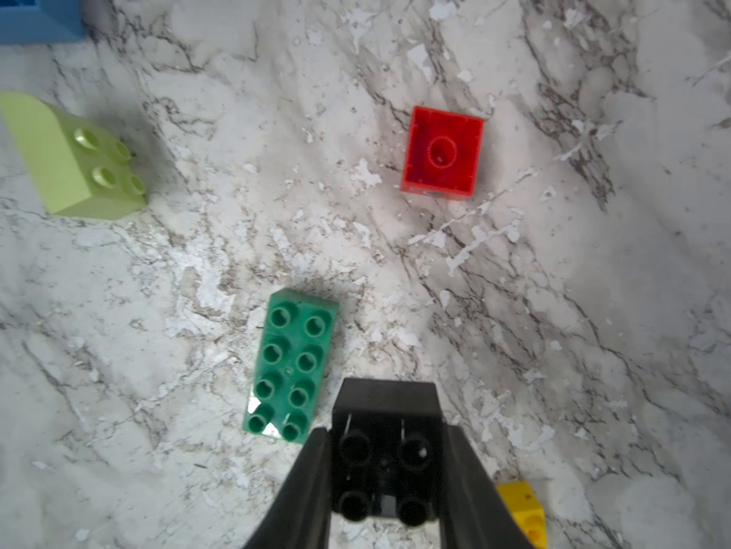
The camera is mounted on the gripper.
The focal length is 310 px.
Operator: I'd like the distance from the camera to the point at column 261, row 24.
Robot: Along the camera's viewing axis, the point at column 261, row 24 is 6.0 inches out.
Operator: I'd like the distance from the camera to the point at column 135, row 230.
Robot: Along the camera's viewing axis, the point at column 135, row 230 is 6.4 inches out.
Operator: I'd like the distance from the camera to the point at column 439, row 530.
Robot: Along the camera's viewing axis, the point at column 439, row 530 is 2.4 inches out.
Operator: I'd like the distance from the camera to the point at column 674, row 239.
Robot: Along the camera's viewing axis, the point at column 674, row 239 is 6.2 inches out.
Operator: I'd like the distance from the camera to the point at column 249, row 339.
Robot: Along the camera's viewing axis, the point at column 249, row 339 is 6.5 inches out.
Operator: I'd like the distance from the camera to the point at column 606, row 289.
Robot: Along the camera's viewing axis, the point at column 606, row 289 is 6.3 inches out.
